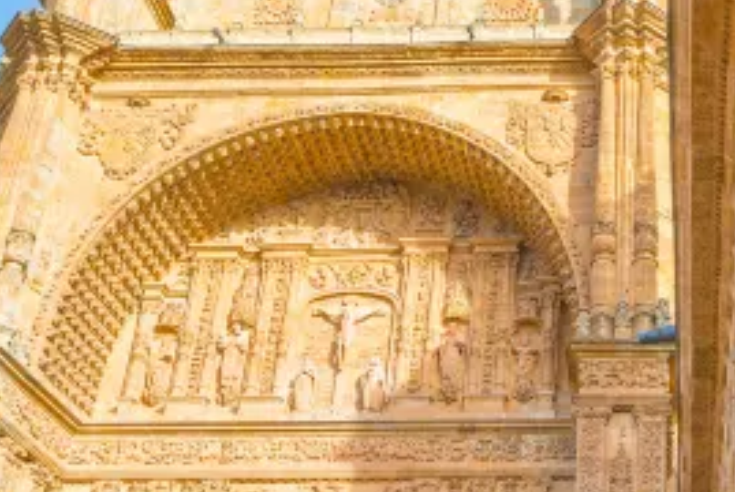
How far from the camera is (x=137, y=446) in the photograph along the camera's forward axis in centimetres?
1970

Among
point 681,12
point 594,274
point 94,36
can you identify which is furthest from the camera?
point 94,36

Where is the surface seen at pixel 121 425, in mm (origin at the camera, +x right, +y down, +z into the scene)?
(-3648, 2691, 19728)

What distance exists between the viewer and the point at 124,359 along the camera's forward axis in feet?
68.1

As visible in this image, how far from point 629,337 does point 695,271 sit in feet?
27.8

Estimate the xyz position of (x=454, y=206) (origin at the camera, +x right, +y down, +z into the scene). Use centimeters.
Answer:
(146, -65, 2140)

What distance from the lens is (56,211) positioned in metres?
19.9

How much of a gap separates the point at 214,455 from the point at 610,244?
6676mm

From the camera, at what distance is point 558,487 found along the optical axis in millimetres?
17904

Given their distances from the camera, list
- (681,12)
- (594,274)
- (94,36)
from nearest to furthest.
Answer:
1. (681,12)
2. (594,274)
3. (94,36)

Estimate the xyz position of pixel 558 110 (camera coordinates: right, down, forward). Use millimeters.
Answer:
(3005, -2122, 20179)

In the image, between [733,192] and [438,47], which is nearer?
[733,192]

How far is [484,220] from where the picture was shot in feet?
69.2

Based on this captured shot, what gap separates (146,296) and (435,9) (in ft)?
22.9

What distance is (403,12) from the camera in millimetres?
22854

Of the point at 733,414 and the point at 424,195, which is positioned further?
the point at 424,195

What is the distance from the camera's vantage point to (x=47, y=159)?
789 inches

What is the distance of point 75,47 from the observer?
2100 centimetres

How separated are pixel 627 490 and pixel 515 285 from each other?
5.28m

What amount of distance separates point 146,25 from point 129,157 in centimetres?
318

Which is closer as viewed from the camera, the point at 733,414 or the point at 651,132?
the point at 733,414

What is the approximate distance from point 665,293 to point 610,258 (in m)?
0.93

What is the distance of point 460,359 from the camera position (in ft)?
64.5
